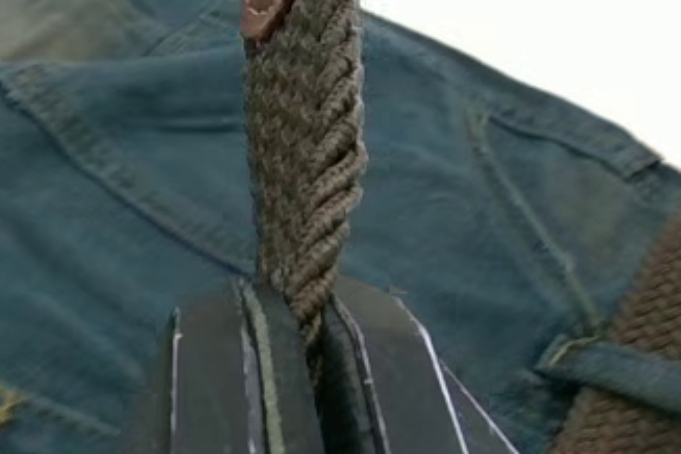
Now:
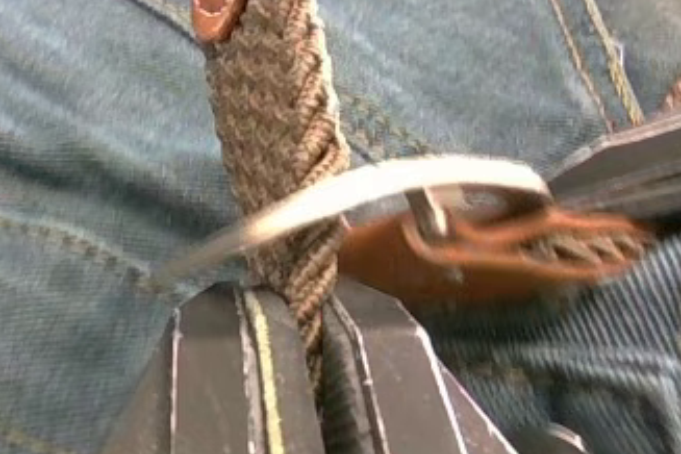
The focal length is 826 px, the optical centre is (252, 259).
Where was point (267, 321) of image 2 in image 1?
on the gripper
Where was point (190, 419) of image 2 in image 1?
on the gripper
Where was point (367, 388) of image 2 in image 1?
on the gripper
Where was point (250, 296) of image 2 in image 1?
on the gripper
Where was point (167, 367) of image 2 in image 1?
on the gripper
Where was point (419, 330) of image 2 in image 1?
on the gripper
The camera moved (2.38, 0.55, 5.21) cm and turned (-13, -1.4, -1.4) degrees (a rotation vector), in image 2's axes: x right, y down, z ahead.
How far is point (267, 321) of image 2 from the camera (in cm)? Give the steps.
Match in image 1: it moves with the camera, so can't triangulate
Estimated depth ≈ 7.8 cm
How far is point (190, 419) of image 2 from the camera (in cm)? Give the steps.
Match in image 1: it moves with the camera, so can't triangulate
Estimated depth ≈ 6.7 cm
